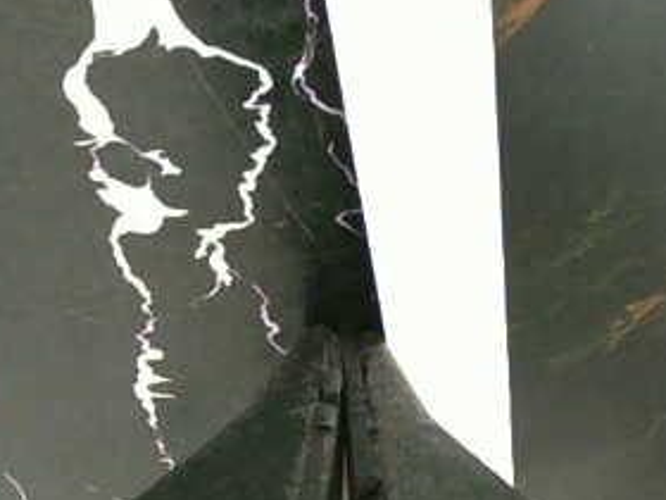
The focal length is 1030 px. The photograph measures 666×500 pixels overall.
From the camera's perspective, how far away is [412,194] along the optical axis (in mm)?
123

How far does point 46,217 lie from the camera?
0.133 metres

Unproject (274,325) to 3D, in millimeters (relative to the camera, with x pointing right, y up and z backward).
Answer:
(-8, -11, -148)

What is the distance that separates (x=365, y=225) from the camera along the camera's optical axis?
0.133 meters

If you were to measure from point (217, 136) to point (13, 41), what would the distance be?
2.5 cm

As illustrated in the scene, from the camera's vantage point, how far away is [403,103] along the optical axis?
11.4 centimetres

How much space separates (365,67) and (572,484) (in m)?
0.091

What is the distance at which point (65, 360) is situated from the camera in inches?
6.08

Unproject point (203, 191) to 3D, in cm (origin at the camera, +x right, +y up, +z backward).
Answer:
(-1.6, 0.7, -12.9)

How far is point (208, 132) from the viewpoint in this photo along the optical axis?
0.401 feet

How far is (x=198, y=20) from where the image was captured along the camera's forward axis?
111 mm

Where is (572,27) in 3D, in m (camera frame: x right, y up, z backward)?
(0.026, 0.024, -0.109)

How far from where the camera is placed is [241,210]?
0.431 feet

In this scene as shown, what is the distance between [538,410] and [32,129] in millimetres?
85

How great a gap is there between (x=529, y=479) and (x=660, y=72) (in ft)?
0.264

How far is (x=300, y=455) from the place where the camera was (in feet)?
0.313

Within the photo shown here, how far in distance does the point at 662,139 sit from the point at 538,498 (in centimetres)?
7.7

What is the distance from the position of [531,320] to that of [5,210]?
0.235ft
